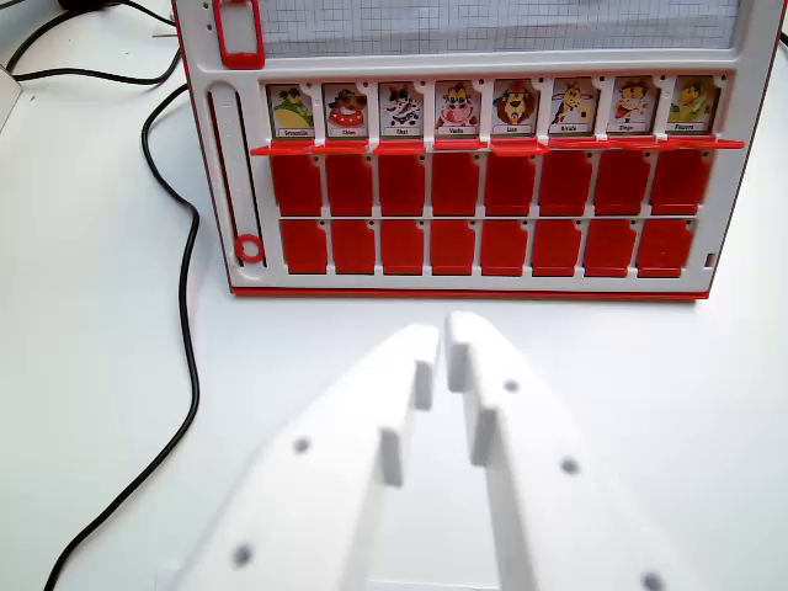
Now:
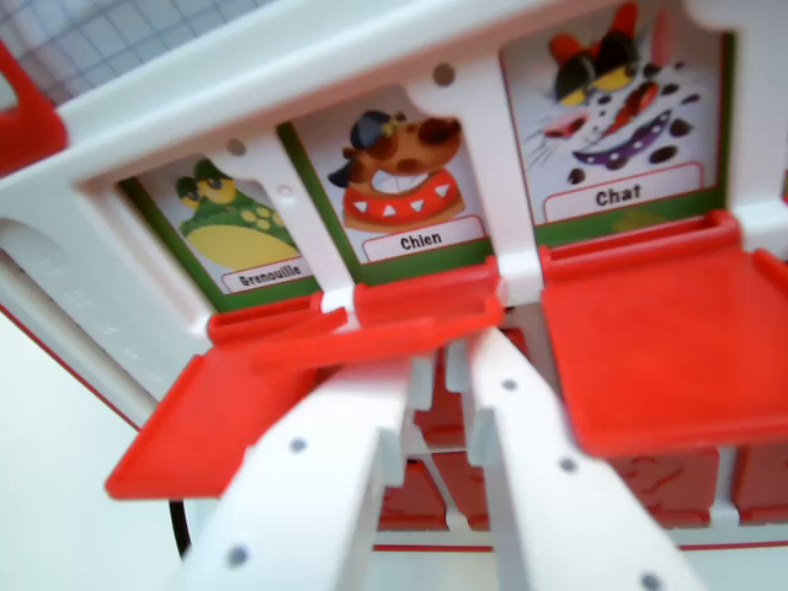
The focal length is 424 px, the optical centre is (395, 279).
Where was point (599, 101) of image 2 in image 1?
[399, 104]
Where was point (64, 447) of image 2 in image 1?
[94, 240]
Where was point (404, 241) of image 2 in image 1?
[344, 131]
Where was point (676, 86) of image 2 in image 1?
[415, 105]
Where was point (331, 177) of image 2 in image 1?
[329, 104]
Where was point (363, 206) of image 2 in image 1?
[335, 116]
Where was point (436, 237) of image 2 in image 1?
[353, 132]
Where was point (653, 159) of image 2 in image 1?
[410, 123]
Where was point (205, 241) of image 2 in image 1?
[279, 114]
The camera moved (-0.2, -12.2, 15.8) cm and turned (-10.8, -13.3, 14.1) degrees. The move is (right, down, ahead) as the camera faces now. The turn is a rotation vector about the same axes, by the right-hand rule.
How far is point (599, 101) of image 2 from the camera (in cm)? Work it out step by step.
Same point in image 1: (399, 104)
Lens distortion: small
Corrected for the turn = (399, 104) rotated by (10.8, 13.3, -14.1) degrees = (445, -11)
Disparity in x = 445 - 599 = -154 px
Pixels from centre = 445 - 395 = 50 px
Depth = (focal length * move right - pixels from centre * move ahead) / disparity = (424 * (-0.2) - 50 * 15.8) / (-154) = (-84.8 - 790) / (-154) = -874.8 / (-154) = 5.7 cm
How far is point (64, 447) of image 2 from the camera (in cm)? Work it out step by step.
Same point in image 1: (94, 240)
Lens distortion: small
Corrected for the turn = (94, 240) rotated by (10.8, 13.3, -14.1) degrees = (209, 224)
Disparity in y = 224 - 447 = -223 px
Pixels from centre = 224 - 279 = -55 px
Depth = (focal length * move down - pixels from centre * move ahead) / disparity = (424 * (-12.2) - (-55) * 15.8) / (-223) = (-5172.8 - (-869)) / (-223) = -4303.8 / (-223) = 19.3 cm
